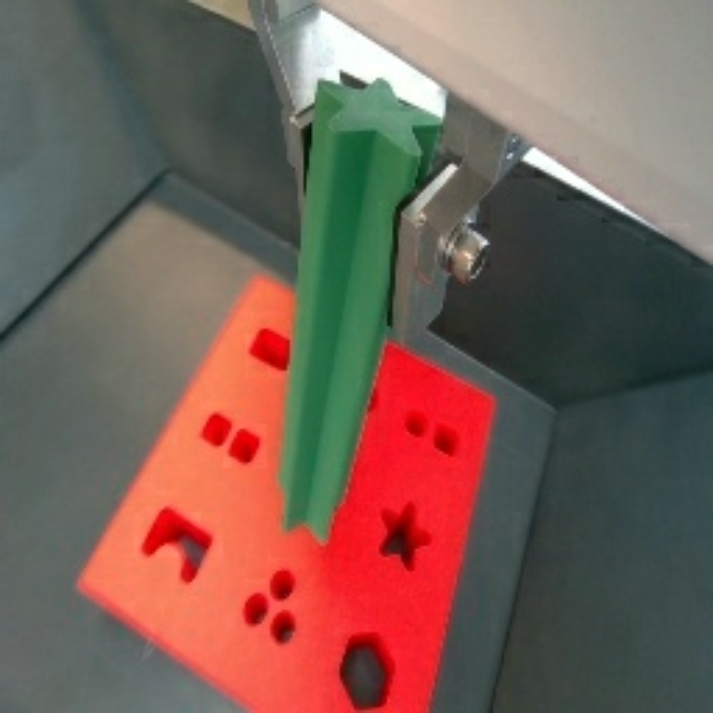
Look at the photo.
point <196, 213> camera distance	505 millimetres
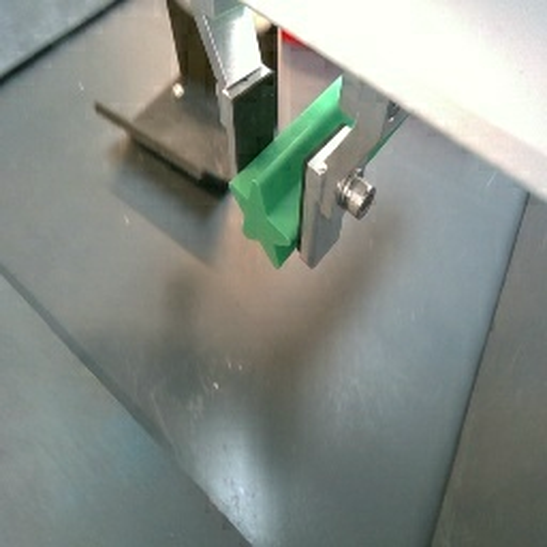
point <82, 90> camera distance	355 millimetres
